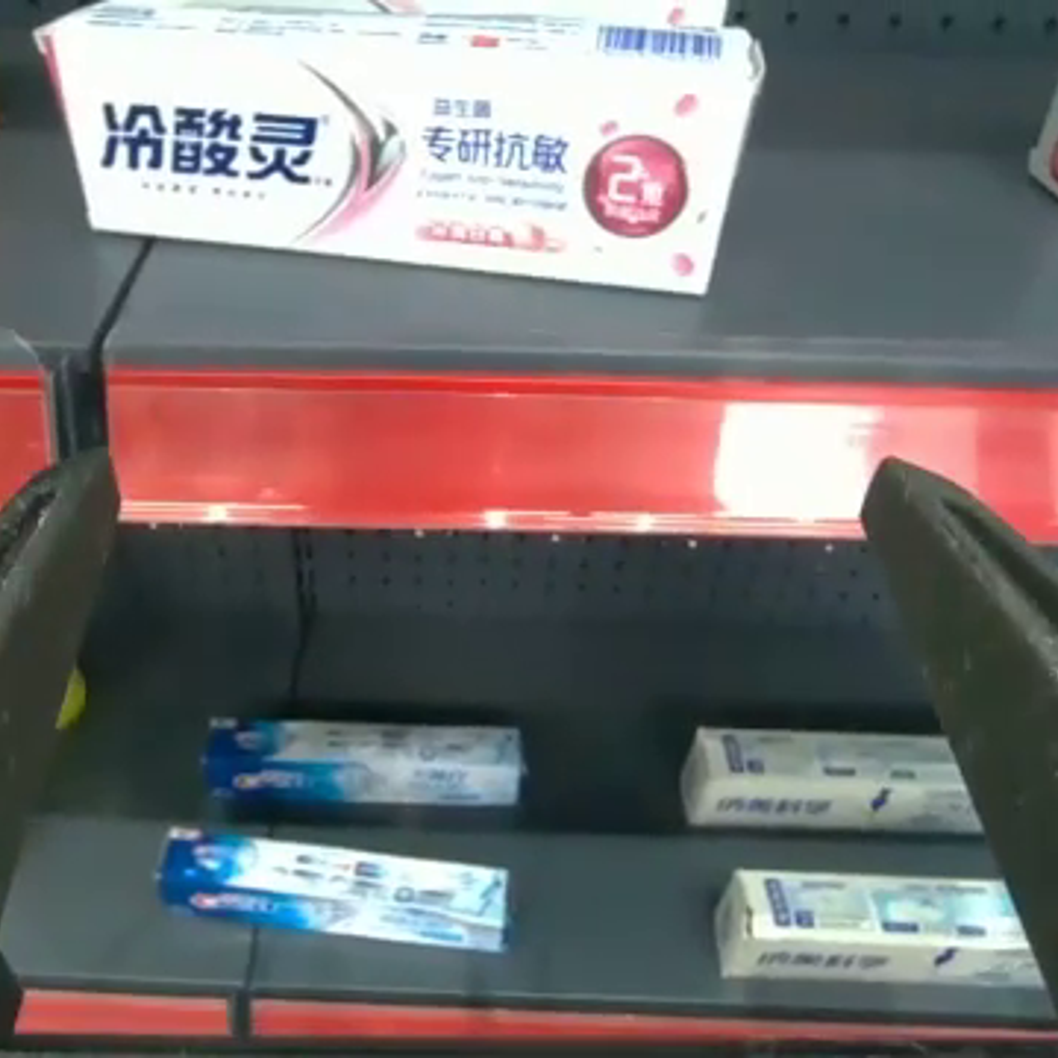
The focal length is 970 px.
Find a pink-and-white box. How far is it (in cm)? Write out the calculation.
Position in the image: (412, 145)
Edge pixels: (57, 89), (735, 163)
Apparent size = √((735 - 57)² + (163 - 89)²) = 682 px
Actual size ≈ 18.6 cm
Distance = focal length · actual size / apparent size = 970 · 18.6 / 682 = 26.5 cm
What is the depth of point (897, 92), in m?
0.416
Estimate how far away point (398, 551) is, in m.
0.730
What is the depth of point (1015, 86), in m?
0.425
